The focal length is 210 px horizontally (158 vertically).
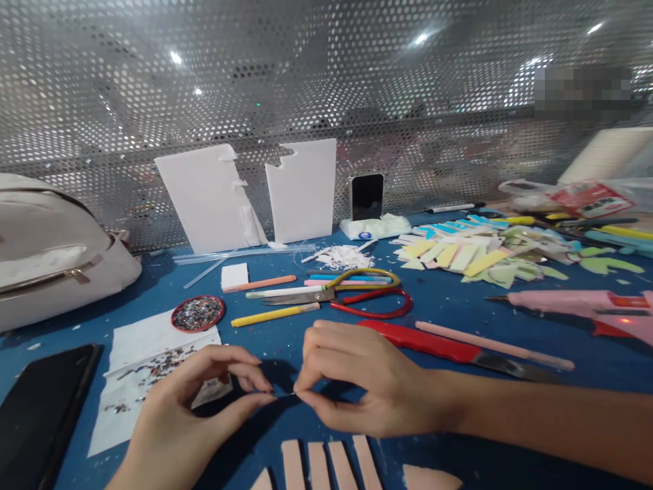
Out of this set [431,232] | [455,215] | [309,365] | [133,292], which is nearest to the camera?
[309,365]

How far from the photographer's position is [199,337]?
244 mm

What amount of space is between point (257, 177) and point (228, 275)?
27.0cm

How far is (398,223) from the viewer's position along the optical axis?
51.0cm

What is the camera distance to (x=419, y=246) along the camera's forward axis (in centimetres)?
43.0

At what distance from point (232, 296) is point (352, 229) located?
30.5 centimetres

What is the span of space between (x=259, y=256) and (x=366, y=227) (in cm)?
24.1

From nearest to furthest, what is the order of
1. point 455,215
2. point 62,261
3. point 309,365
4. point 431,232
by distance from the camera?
point 309,365, point 62,261, point 431,232, point 455,215

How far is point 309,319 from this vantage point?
11.52 inches

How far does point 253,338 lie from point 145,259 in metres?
0.353

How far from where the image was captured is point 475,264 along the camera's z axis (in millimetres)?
374

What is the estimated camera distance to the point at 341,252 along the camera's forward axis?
0.426 metres

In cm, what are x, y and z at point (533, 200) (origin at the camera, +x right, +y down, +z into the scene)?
(43.0, -12.8, 58.1)

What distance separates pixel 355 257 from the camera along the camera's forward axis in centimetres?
41.4

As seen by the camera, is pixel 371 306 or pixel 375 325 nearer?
pixel 375 325

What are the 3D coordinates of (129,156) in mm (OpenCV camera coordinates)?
(-338, -205, 291)

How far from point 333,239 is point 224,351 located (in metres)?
0.366

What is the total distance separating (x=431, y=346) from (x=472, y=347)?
0.039 meters

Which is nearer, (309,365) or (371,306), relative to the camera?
(309,365)

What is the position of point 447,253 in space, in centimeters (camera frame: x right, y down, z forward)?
(18.4, 1.8, 39.8)

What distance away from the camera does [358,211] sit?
72.9 cm

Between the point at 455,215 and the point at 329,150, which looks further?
the point at 455,215

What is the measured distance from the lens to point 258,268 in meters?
0.375
